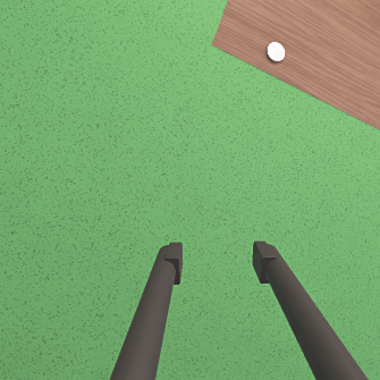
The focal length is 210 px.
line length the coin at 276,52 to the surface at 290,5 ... 6.2 cm
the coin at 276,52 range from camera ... 22.0 cm
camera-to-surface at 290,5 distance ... 22.9 cm
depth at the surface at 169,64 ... 20.4 cm
